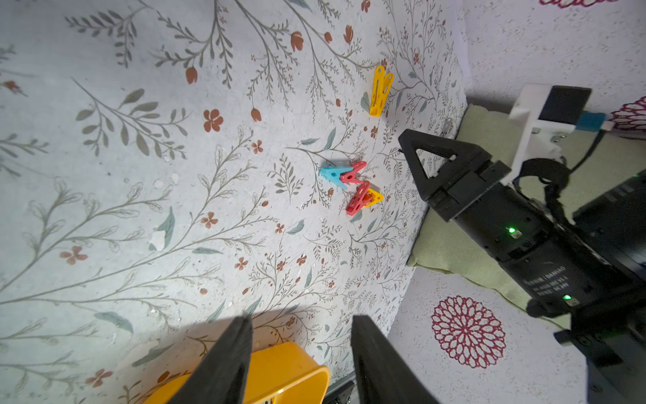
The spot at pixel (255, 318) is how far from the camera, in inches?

Its depth is about 10.8 inches.

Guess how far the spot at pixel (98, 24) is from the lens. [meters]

Somewhere near 0.124 meters.

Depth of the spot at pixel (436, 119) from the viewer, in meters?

Somewhere near 0.467 meters.

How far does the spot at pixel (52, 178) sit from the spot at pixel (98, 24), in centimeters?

Best guess: 8.5 centimeters.

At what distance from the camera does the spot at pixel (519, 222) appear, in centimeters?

Somewhere near 19.4 centimeters.

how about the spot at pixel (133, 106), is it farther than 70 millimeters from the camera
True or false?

True

